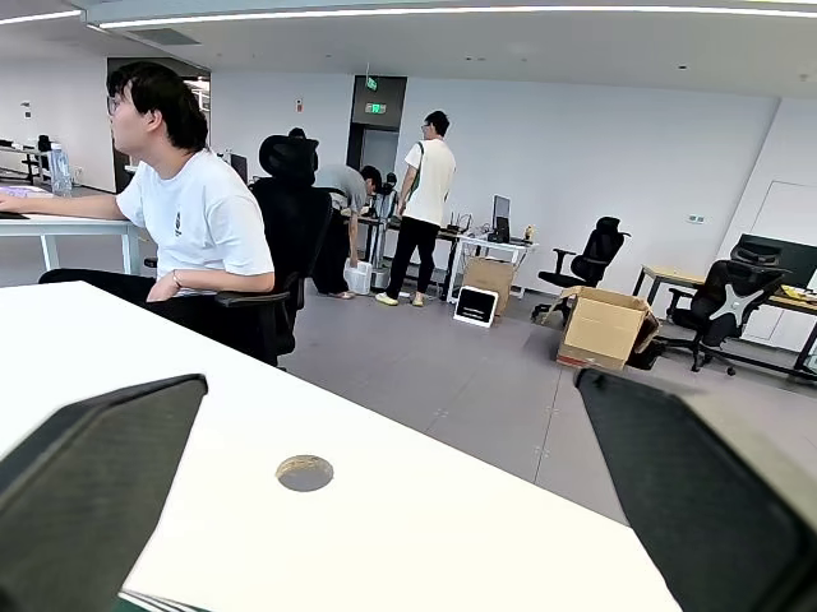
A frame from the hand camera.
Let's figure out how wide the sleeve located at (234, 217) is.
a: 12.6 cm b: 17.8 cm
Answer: a
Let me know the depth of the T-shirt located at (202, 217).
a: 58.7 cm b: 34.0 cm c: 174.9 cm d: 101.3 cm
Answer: d
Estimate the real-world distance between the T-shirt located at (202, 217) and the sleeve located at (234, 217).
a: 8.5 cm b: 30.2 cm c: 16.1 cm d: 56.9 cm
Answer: a
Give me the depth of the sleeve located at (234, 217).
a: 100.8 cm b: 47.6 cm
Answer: a
